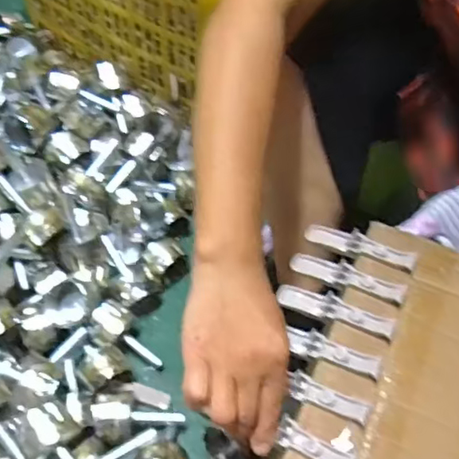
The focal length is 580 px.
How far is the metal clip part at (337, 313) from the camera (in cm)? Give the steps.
Endpoints: (277, 292), (394, 328)
Physical size ~ 10.5 cm
Apparent size = sqrt((394 - 277)**2 + (328 - 292)**2) = 122 px
Distance = focal length * physical size / apparent size = 580 * 10.5 / 122 = 49.9 cm
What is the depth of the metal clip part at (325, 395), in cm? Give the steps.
Endpoints: (288, 381), (367, 420)
Physical size ~ 6.8 cm
Apparent size = sqrt((367 - 288)**2 + (420 - 381)**2) = 88 px
Distance = focal length * physical size / apparent size = 580 * 6.8 / 88 = 44.8 cm
